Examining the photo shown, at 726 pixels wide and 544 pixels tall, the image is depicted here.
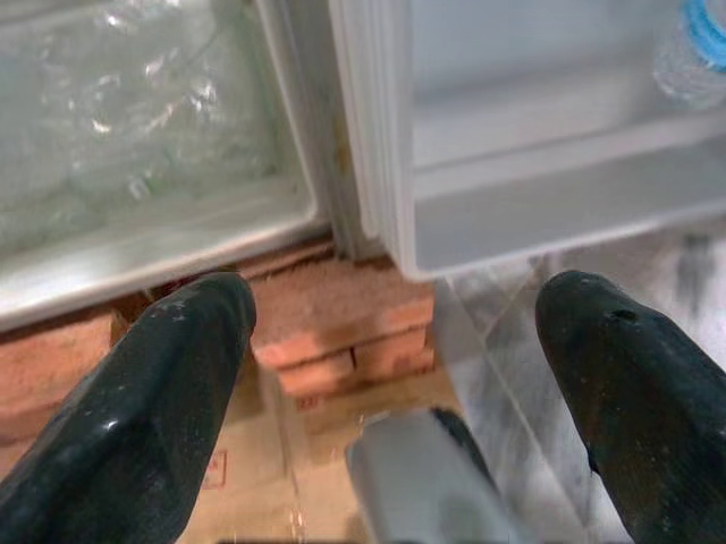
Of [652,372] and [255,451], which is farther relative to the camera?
[255,451]

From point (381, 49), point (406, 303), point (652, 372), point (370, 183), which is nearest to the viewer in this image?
point (652, 372)

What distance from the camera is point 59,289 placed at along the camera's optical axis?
494mm

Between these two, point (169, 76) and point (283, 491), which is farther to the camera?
point (283, 491)

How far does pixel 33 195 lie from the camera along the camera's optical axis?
1.595 feet

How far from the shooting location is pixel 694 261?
0.74m

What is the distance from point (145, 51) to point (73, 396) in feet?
1.42

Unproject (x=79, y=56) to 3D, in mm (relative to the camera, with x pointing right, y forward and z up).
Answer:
(-244, 394, 183)

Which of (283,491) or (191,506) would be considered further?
(283,491)

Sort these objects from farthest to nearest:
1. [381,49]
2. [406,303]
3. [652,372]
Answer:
[406,303], [381,49], [652,372]

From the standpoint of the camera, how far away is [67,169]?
47.3 cm

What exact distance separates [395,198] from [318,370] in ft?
1.01

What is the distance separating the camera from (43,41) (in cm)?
37.9

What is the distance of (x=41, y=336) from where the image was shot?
517mm

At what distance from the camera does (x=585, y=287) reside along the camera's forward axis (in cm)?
8.8

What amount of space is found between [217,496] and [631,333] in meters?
0.65

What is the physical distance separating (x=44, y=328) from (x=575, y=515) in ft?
2.16

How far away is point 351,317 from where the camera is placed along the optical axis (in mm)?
499

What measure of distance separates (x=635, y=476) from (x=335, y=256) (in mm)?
476

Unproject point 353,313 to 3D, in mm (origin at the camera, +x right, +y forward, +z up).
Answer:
(-14, 501, -46)

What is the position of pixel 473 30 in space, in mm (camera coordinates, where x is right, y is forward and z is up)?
(71, 308, 161)

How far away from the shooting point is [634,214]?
383 mm
